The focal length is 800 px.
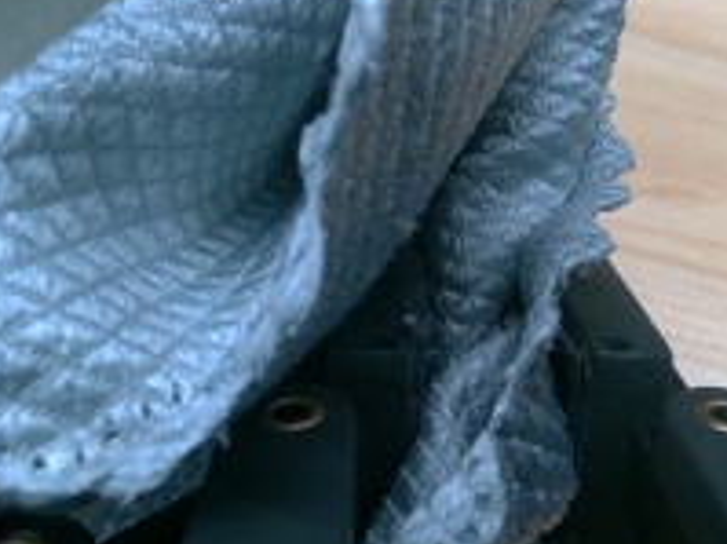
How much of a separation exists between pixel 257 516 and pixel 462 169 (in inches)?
1.99

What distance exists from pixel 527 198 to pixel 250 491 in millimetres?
50

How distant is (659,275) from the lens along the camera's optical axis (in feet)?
0.611

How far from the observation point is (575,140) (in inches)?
3.79

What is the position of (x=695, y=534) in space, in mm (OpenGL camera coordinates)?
(27, -21, -63)

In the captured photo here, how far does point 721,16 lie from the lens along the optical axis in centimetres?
23.8

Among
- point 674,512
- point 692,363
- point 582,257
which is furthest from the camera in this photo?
point 692,363

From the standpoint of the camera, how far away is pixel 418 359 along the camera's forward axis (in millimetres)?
85

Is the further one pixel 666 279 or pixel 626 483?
pixel 666 279

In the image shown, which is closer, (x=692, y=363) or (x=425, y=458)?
(x=425, y=458)

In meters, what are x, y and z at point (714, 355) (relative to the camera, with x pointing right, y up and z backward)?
(0.078, -0.019, -0.173)

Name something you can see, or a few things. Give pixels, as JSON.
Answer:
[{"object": "grey cloth", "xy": [231, 195]}]

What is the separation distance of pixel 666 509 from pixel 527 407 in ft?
0.053

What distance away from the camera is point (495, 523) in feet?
0.232

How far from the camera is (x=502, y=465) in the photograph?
2.91 inches

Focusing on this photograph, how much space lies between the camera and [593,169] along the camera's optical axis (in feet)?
0.319

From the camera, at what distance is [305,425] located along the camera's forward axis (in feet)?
0.239

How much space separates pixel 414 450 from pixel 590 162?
0.140 feet
